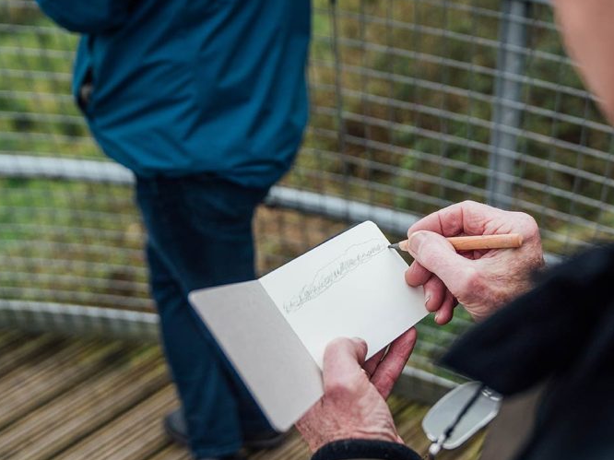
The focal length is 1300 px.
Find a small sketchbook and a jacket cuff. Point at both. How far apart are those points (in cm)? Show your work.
Small sketchbook: pixel (309, 315), depth ≈ 96.8 cm
Jacket cuff: pixel (366, 453), depth ≈ 89.3 cm
Offset across the image ≈ 10.1 cm
Depth offset = 96.8 − 89.3 = 7.5 cm
Distance = √(offset across the image² + depth offset²) = √(10.1² + 7.5²) = 12.6 cm
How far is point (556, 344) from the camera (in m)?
0.690
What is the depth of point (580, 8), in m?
0.699
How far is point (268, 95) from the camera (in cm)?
130.5
